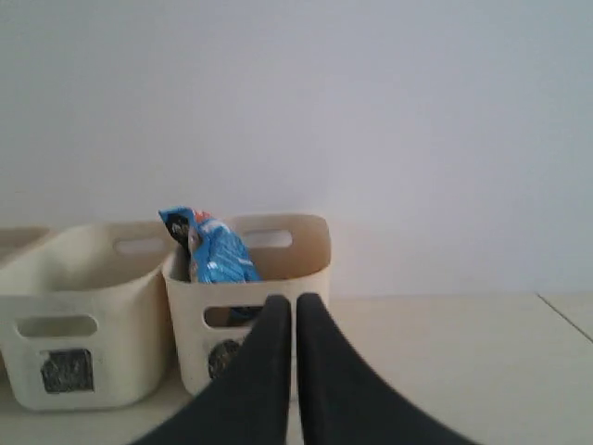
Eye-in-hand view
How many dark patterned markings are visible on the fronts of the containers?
Two

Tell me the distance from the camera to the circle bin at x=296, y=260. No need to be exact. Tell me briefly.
Close to 660 mm.

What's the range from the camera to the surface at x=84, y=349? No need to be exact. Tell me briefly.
448 mm.

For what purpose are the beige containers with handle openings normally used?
Storing and carrying items

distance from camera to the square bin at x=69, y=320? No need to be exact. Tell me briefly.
458 mm or so.

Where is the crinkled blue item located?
Inside the rightmost bin

